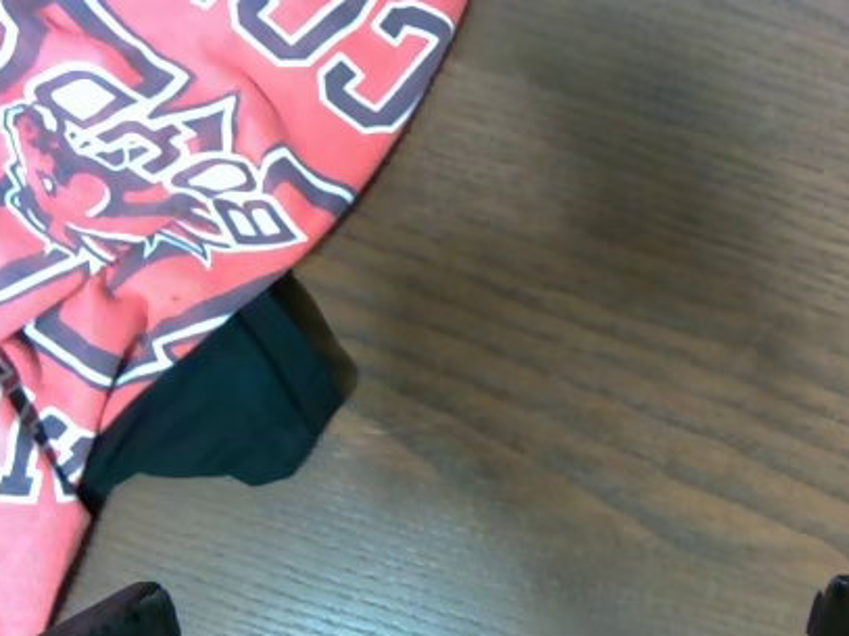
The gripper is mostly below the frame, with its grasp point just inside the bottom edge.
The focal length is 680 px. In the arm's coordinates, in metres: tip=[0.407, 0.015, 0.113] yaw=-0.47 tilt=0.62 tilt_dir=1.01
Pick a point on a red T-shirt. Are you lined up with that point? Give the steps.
Red T-shirt: pixel (99, 157)
Where the gripper would land if it went straight down: (468, 545)
Error right in the image ≈ -0.113 m
Error up in the image ≈ 0.115 m
Image right, in the arm's axes = (cos(yaw), sin(yaw)) = (cos(-0.47), sin(-0.47)) = (0.892, -0.453)
Image up, in the arm's axes = (-sin(yaw), cos(yaw)) = (0.453, 0.892)
Move = error right × image right + error up × image up = -0.113 × (0.892, -0.453) + 0.115 × (0.453, 0.892) = (-0.049, 0.154) m
Goal = tip + move = (0.407, 0.015) + (-0.049, 0.154) = (0.358, 0.169) m
Distance to move = √((-0.049)² + 0.154²) = 0.162 m
Lined up (within 0.02 m)? 0.162 ≥ 0.02, so no
